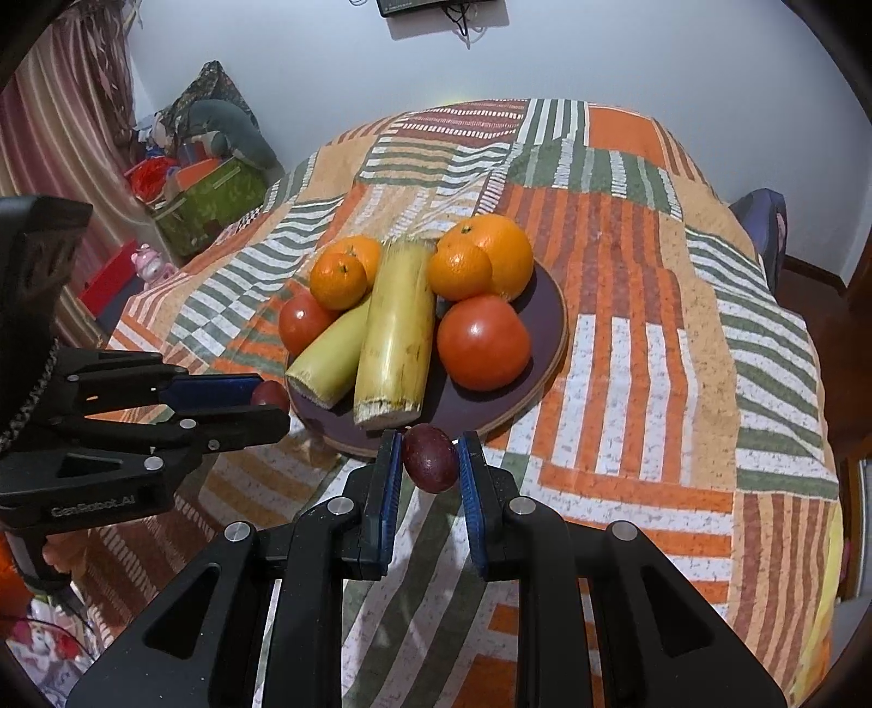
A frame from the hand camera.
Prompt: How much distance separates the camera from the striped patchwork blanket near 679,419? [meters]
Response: approx. 0.140 meters

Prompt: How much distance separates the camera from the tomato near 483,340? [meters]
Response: approx. 0.158 meters

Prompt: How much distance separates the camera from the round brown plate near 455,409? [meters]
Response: approx. 0.177 meters

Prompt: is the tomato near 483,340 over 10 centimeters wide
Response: nope

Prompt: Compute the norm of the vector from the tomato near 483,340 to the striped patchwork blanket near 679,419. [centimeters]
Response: approx. 11.6 centimeters

